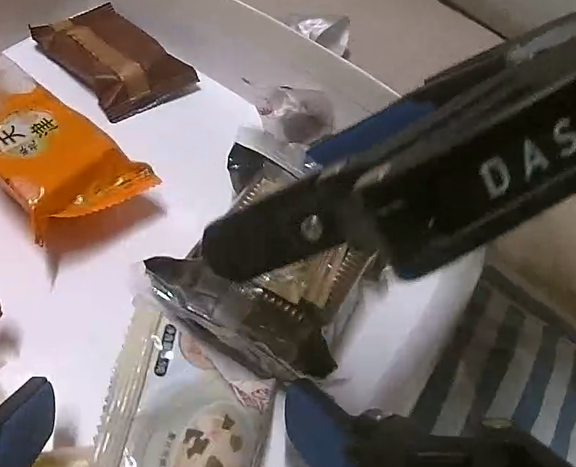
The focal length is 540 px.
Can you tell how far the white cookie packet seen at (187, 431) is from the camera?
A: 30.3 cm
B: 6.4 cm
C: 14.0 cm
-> C
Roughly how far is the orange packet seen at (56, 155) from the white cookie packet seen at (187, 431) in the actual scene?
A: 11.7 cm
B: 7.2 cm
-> A
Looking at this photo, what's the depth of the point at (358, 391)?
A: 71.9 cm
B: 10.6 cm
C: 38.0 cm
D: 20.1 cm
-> D
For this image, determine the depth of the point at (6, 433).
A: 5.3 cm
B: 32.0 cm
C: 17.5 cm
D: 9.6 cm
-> D
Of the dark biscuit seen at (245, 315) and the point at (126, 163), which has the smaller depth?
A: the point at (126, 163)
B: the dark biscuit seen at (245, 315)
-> B
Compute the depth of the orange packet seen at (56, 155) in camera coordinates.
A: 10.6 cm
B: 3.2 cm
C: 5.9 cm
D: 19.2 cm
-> D
